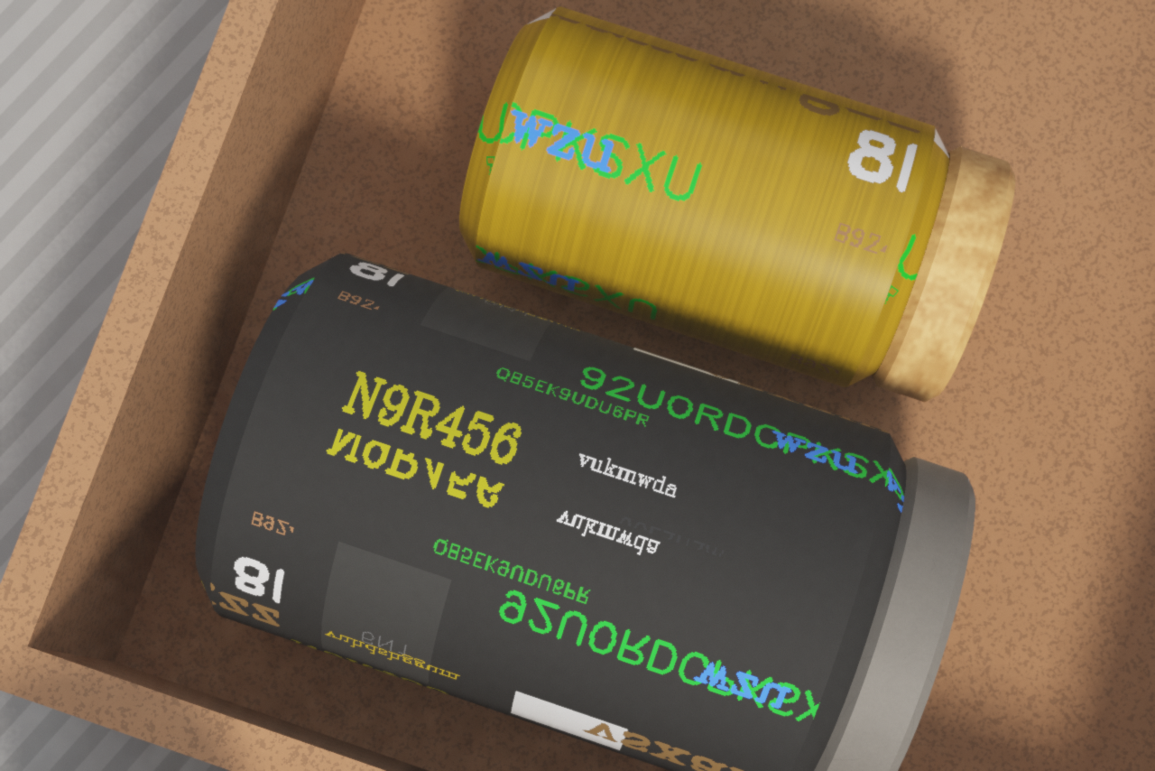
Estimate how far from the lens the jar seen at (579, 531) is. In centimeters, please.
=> 36.7 centimetres
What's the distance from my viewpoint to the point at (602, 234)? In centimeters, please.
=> 40.8 centimetres
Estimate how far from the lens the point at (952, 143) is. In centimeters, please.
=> 46.8 centimetres
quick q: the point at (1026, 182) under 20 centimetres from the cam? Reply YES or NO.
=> NO
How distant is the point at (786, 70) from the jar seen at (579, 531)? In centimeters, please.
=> 15.8 centimetres
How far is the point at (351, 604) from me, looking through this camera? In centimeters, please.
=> 37.8 centimetres
